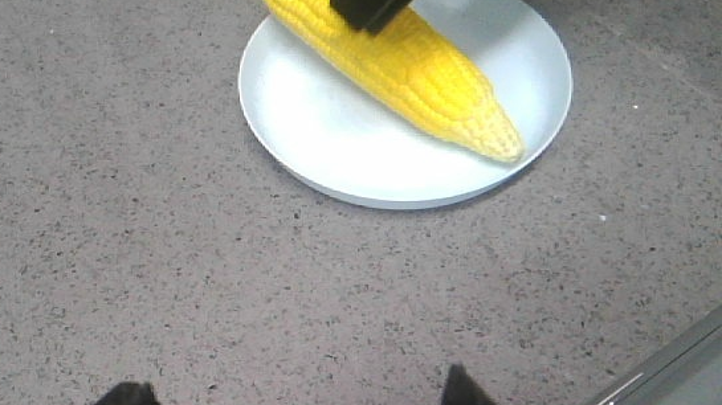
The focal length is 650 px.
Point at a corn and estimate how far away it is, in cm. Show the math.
Position in the image: (408, 66)
Edges: (374, 96), (429, 27)
Size in the image = sqrt((429 - 374)^2 + (96 - 27)^2) = 88 px
Physical size ≈ 4.5 cm
Depth = focal length * physical size / size in the image = 650 * 4.5 / 88 = 33.2 cm
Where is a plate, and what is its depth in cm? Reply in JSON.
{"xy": [331, 135], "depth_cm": 36.3}
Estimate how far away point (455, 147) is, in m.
0.352
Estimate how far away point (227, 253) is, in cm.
33.3
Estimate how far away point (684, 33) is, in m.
0.393
